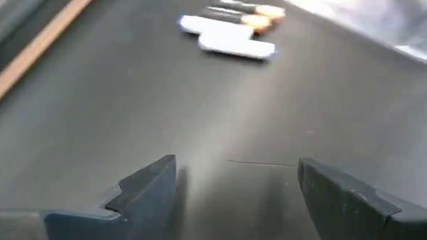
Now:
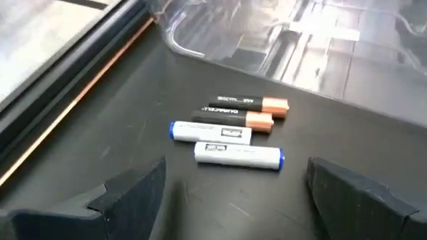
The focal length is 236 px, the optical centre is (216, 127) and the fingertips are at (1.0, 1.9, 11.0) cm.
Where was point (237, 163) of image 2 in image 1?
[237, 53]
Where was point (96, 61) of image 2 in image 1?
out of view
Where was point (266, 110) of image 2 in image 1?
[265, 15]
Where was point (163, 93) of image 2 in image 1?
out of view
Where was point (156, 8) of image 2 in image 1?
out of view
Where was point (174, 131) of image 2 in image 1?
[181, 23]
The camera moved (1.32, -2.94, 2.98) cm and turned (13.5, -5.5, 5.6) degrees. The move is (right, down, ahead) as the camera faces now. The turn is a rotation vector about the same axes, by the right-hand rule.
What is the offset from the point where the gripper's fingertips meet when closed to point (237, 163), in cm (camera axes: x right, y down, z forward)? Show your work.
Same point in image 1: (237, 53)
Lens distortion: small
Corrected for the turn = (237, 53) rotated by (-13.5, 5.5, -5.6) degrees = (254, 108)
Disparity in y = 108 - 163 = -55 px
Pixels from centre = 108 - 127 = -19 px
Depth = (focal length * move down - pixels from centre * move ahead) / disparity = (236 * (-2.94) - (-19) * 2.98) / (-55) = (-693.84 - (-56.62)) / (-55) = -637.22 / (-55) = 11.6 cm
Right of the camera = (x - centre x) * depth / focal length = (237 - 216) * 11.6 / 236 = 1.0 cm
Down from the camera = (y - centre y) * depth / focal length = (163 - 127) * 11.6 / 236 = 1.8 cm
Offset = (right, down, depth) - fingertips = (1.0, 1.8, 11.6) - (1.0, 1.9, 11.0) = (0.0, -0.1, 0.6) cm
Would the fingertips close on that exact spot? maybe
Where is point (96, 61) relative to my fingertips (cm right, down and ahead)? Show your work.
Same point in image 1: out of view, so can't triangulate
Estimated depth ~ 16.6 cm
Right of the camera = (x - centre x) * depth / focal length = (96 - 216) * 16.6 / 236 = -8.4 cm
Down from the camera = (y - centre y) * depth / focal length = (61 - 127) * 16.6 / 236 = -4.6 cm
Offset = (right, down, depth) - fingertips = (-8.4, -4.6, 16.6) - (1.0, 1.9, 11.0) = (-9.4, -6.5, 5.6) cm
Would the fingertips close on that exact spot? no
